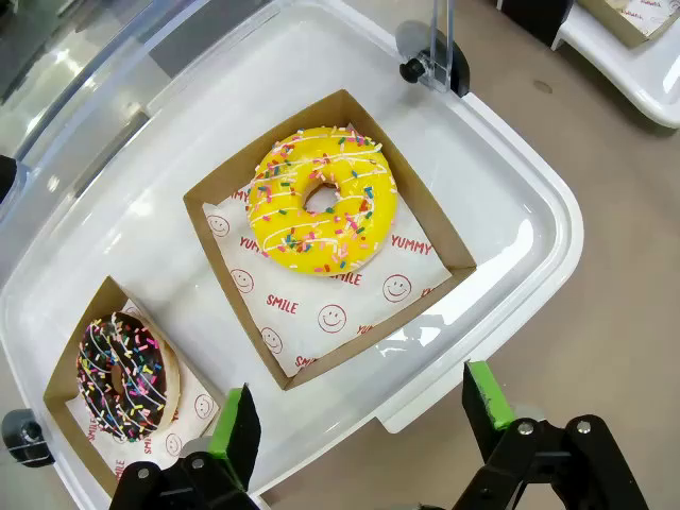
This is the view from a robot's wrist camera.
camera-to-chocolate sprinkled donut at [120, 376] distance: 9.1in.
the point at [493, 466] distance from lens: 3.0in.
distance between the point at [451, 41] and the point at [493, 466]: 7.8in.
the point at [362, 220] depth: 8.4in.
camera range to the point at [451, 41]: 7.1in.
